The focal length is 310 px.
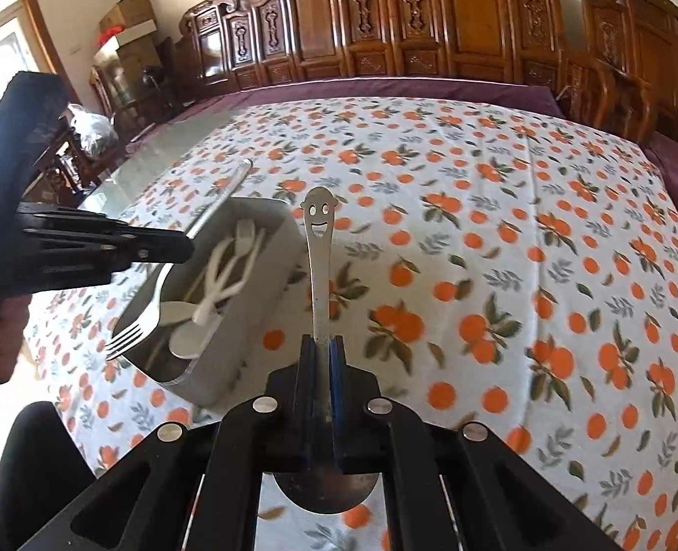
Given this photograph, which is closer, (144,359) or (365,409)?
(365,409)

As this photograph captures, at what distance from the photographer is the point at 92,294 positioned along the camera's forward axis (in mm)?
366

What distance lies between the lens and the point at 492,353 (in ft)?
0.711

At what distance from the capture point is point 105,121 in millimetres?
1327

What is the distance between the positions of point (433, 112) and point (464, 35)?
758mm

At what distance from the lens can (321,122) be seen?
55.2 centimetres

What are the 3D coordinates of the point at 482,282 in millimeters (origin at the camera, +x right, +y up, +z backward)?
(132, -7, -259)

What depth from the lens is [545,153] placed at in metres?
0.371

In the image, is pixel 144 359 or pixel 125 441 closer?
pixel 125 441

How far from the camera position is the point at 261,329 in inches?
10.76

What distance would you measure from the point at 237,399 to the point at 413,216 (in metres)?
0.258

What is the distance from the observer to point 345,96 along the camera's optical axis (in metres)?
0.957

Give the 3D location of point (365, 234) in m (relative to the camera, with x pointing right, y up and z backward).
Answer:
(0.029, 0.044, -0.327)

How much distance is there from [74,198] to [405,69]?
5.047ft

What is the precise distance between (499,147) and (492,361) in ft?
1.130

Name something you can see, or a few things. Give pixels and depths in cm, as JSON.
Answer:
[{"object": "purple cloth", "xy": [373, 90], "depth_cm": 94.5}, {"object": "orange-print cloth", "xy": [497, 243], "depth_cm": 28.3}, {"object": "tray", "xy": [274, 253], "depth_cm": 27.1}, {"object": "metal spoon", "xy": [318, 234], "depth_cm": 13.4}]

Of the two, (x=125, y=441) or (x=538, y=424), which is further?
(x=125, y=441)

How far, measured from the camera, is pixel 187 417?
0.225 m
